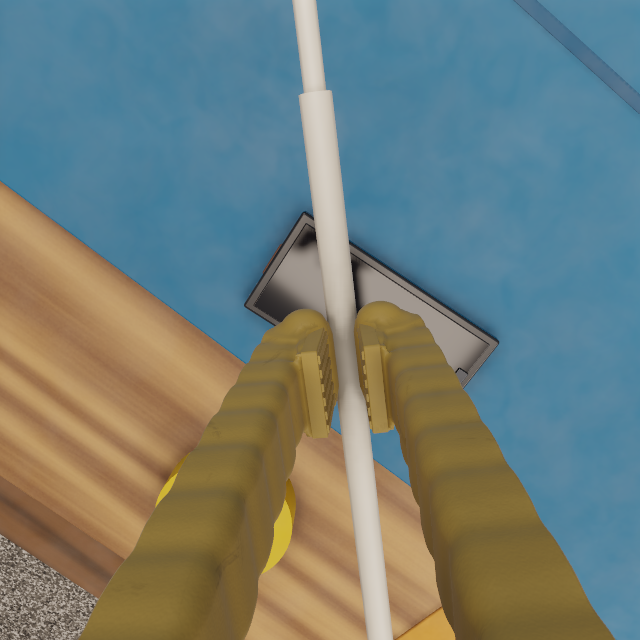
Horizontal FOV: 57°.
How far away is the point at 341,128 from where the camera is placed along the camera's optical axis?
0.362 m

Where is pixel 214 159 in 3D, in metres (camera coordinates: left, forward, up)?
(0.067, 0.372, 0.102)

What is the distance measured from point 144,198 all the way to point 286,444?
262 mm

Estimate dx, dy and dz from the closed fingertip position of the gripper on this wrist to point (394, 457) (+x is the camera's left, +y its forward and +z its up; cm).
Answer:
(-4.3, 18.8, -8.4)

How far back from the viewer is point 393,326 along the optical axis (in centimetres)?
21.3

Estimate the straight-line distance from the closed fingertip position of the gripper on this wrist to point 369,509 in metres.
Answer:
0.069

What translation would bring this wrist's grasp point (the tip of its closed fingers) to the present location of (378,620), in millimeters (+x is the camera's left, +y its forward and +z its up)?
(-16, 35, -122)

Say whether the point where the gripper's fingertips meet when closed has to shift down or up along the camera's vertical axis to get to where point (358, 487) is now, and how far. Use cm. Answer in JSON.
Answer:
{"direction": "down", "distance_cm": 5.6}

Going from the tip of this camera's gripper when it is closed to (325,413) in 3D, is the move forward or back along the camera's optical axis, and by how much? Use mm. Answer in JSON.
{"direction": "back", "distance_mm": 31}

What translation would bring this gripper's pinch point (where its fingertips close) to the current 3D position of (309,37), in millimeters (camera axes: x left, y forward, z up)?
(14, -33, 112)

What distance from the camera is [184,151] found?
0.371 metres

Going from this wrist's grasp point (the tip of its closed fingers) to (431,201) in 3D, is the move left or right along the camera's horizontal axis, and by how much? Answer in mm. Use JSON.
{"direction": "right", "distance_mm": 60}

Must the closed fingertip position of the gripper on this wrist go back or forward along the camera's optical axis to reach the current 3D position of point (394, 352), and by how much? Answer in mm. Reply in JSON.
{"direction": "back", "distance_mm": 41}

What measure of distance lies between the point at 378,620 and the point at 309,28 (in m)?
0.249

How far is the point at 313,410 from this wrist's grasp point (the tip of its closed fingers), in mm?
38

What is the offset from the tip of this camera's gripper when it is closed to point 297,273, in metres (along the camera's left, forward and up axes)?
(0.025, 0.144, 0.045)

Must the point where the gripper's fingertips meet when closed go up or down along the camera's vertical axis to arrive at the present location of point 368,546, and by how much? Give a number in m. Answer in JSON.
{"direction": "down", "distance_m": 0.084}

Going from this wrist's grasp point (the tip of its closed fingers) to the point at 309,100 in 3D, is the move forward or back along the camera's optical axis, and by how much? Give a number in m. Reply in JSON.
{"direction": "back", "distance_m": 0.028}

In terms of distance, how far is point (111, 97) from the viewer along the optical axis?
365 millimetres
